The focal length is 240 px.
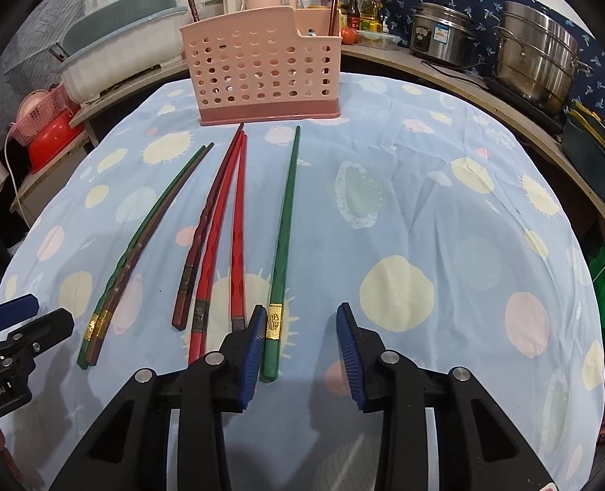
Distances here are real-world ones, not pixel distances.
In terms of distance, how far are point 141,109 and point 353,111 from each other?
407 millimetres

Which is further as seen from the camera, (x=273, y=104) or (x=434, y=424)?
(x=273, y=104)

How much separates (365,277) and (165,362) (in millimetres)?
125

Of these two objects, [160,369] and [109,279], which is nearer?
[160,369]

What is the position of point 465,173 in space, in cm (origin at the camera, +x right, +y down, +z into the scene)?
(15.9, -7.2, 19.3)

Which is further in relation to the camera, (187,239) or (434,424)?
(187,239)

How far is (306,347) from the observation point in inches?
4.55

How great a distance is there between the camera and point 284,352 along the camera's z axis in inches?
4.49

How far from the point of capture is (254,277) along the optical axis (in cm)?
14.1

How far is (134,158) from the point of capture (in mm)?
242

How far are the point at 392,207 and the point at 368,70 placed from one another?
713 mm

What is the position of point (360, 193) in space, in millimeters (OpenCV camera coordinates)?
(44, -40, 180)

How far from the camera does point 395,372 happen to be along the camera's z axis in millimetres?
67

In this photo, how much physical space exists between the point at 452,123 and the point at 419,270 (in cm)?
26.6

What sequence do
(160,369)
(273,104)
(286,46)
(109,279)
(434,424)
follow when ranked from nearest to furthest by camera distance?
(434,424), (160,369), (109,279), (286,46), (273,104)

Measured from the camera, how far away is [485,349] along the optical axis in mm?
103

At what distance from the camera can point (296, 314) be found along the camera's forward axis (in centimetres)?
12.7

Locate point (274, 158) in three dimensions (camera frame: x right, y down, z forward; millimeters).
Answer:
(-26, -80, 213)

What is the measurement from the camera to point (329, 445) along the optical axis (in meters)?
0.084

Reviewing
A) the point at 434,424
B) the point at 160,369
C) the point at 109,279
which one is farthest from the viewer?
the point at 109,279

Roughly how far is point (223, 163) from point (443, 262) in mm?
199

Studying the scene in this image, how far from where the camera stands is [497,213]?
0.530 feet

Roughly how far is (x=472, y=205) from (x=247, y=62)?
271mm
